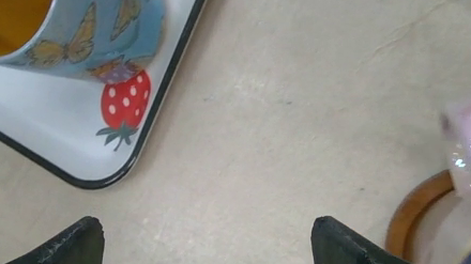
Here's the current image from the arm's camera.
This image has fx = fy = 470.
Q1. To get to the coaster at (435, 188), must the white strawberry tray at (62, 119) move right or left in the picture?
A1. Right

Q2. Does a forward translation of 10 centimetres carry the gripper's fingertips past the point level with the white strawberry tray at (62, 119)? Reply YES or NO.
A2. NO

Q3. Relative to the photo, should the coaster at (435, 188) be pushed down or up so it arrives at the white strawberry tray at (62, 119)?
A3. Up

